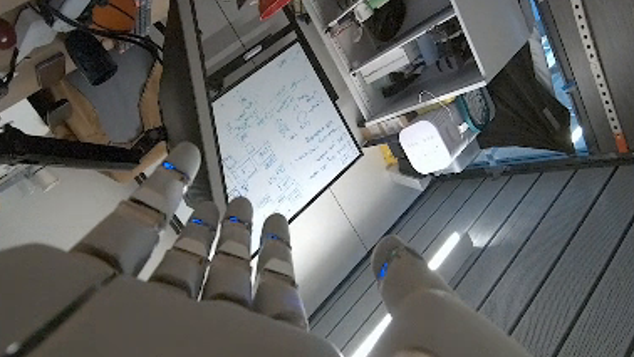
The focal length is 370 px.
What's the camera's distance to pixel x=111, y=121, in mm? Approx. 1630 millimetres
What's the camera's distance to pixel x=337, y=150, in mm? Approx. 2297 millimetres
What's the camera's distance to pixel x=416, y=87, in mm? Approx. 2282 millimetres
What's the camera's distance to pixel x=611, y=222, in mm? Approx. 1751 millimetres
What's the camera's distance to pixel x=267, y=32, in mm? Approx. 2281 millimetres
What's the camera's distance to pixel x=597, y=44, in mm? Approx. 1862 millimetres
